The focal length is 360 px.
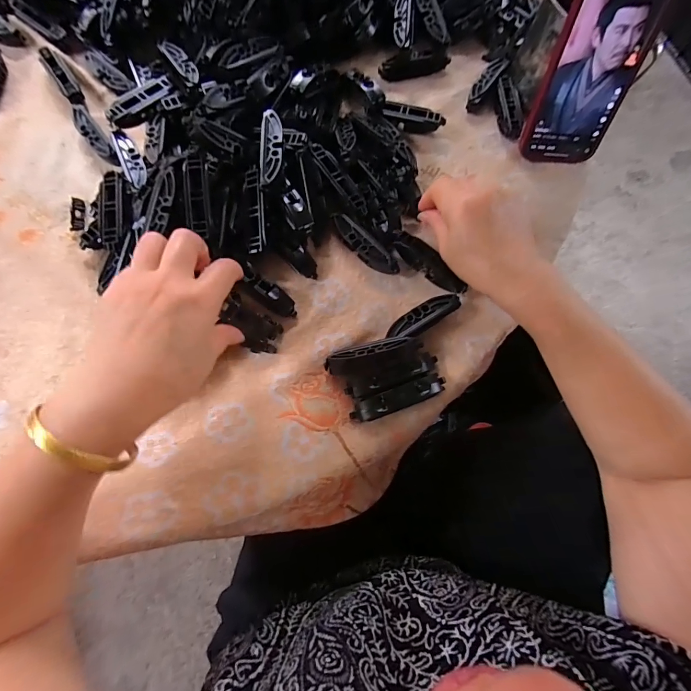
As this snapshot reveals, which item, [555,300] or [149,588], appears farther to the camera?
[149,588]

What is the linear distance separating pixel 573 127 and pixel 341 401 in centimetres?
34.3

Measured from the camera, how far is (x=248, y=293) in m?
0.32

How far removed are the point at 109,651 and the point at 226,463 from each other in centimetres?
95.7

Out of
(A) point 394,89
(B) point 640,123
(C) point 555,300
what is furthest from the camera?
(B) point 640,123

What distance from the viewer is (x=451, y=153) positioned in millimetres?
380

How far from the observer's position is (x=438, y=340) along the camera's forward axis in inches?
12.95

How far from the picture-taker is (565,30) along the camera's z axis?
312 mm

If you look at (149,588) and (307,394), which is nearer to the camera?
(307,394)

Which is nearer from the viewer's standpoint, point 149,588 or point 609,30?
point 609,30

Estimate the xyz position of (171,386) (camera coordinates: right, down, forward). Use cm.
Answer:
(-9.9, 2.3, 20.2)

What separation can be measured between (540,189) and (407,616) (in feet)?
1.33

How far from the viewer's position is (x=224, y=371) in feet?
1.00

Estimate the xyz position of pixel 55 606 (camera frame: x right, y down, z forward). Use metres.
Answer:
(-0.201, 0.181, 0.244)

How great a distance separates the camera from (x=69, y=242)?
32.7cm

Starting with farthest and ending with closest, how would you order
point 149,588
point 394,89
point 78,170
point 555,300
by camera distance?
1. point 149,588
2. point 394,89
3. point 78,170
4. point 555,300

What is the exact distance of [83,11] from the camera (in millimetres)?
366

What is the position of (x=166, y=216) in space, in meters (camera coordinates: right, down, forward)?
(-0.147, -0.105, 0.291)

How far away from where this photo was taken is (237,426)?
29.7 centimetres

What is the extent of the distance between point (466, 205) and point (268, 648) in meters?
0.36

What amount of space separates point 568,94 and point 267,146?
0.28 meters

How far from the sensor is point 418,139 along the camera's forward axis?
384mm

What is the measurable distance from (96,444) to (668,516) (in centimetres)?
37.4
